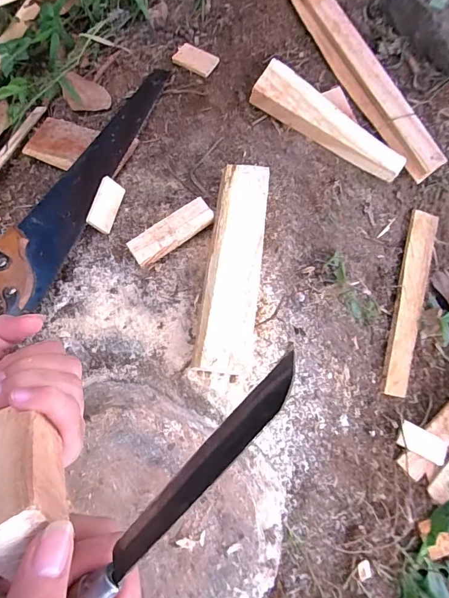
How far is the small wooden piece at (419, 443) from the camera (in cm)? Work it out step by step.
Opposite edges: (399, 432), (446, 455)
Physical size ≈ 7.7 cm
Size in pixels = sqrt((446 - 399)^2 + (455 - 432)^2) = 52 px
Focal length ≈ 390 px
Distance = focal length * physical size / size in pixels = 390 * 7.7 / 52 = 57.8 cm
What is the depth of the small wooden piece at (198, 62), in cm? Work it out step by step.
Opposite edges: (176, 50), (216, 68)
Physical size ≈ 7.0 cm
Size in pixels = sqrt((216 - 176)^2 + (68 - 50)^2) = 44 px
Distance = focal length * physical size / size in pixels = 390 * 7.0 / 44 = 62.0 cm
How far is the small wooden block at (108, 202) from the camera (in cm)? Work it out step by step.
Opposite edges: (115, 181), (96, 230)
Physical size ≈ 7.4 cm
Size in pixels = sqrt((115 - 96)^2 + (230 - 181)^2) = 53 px
Distance = focal length * physical size / size in pixels = 390 * 7.4 / 53 = 54.5 cm
